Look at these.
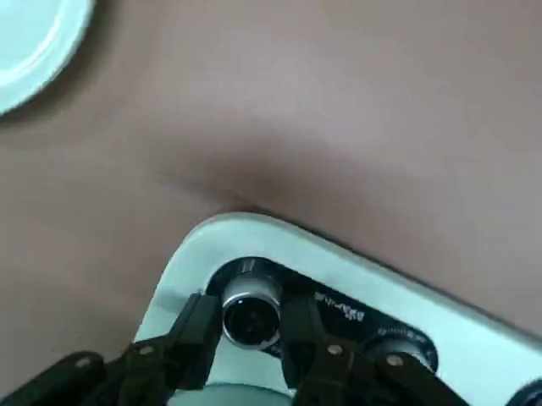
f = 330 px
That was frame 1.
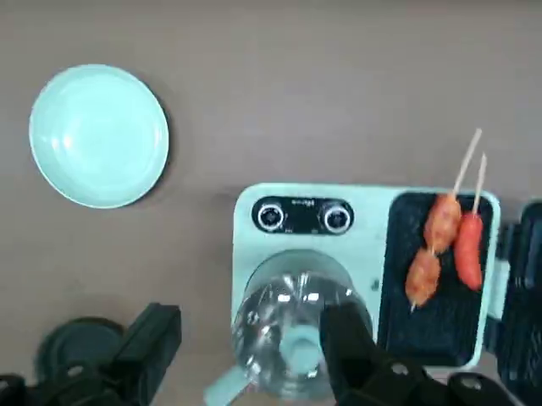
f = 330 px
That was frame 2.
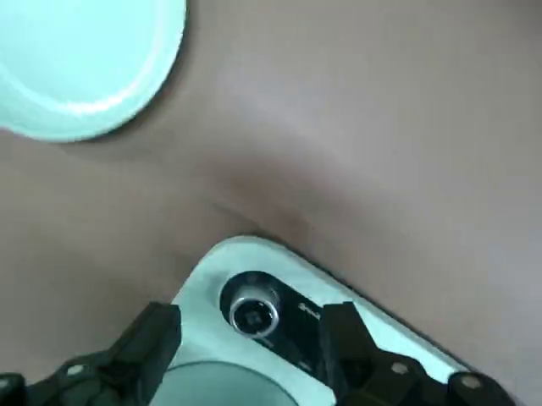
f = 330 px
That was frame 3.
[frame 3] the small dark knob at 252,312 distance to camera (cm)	21.8
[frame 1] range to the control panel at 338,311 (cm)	17.3
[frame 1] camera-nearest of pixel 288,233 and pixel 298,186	pixel 288,233
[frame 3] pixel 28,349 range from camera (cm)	30.4
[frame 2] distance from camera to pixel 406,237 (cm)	43.6
